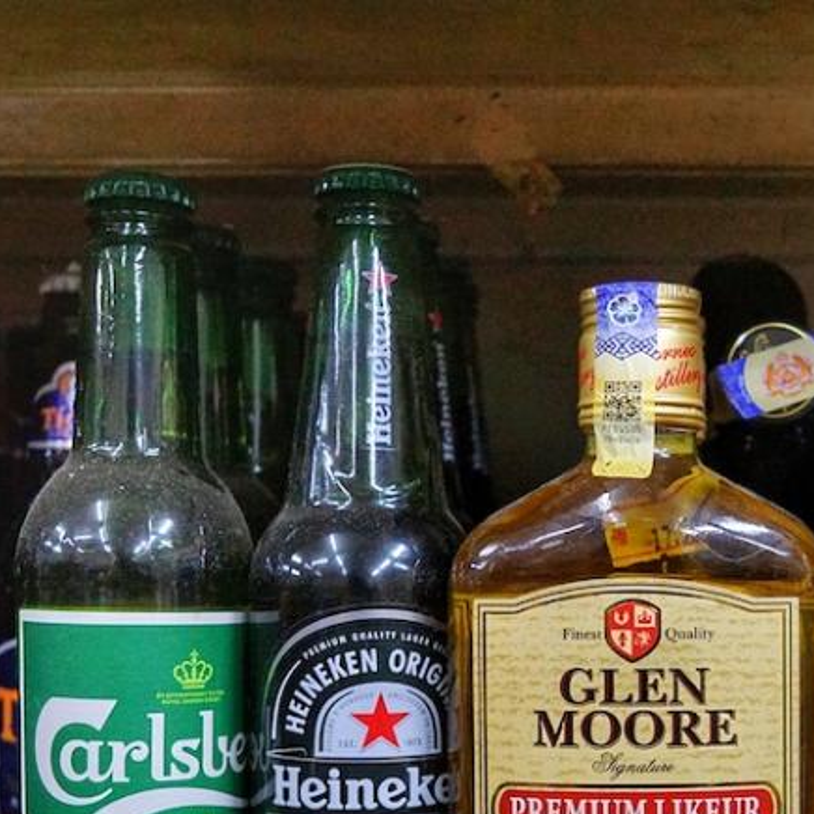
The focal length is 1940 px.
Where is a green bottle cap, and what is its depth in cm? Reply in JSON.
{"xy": [139, 189], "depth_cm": 49.9}
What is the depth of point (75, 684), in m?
0.486
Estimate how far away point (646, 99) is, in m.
0.581
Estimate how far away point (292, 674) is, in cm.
49.3
